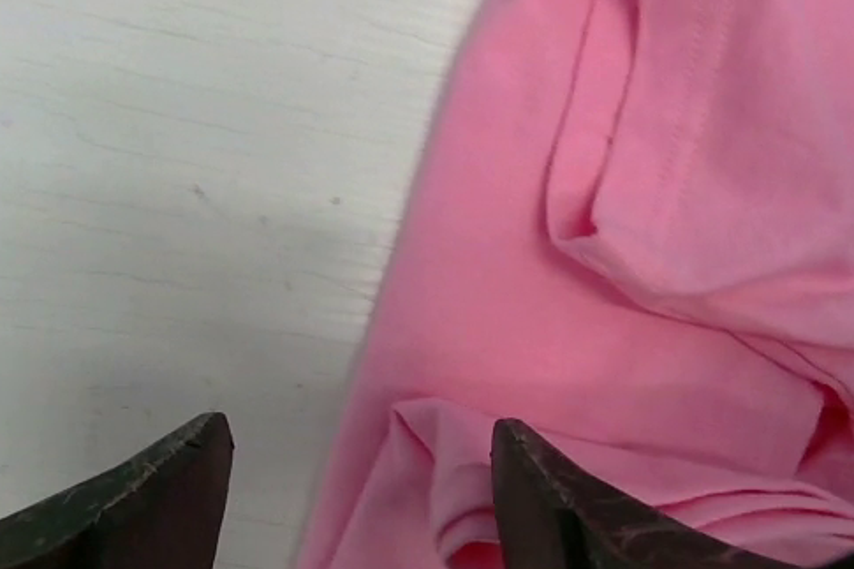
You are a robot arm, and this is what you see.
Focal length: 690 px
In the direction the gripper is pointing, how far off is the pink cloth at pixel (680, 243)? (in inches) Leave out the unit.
2.3
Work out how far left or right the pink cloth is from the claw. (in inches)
3.3 to the right
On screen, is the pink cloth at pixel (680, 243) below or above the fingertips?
above
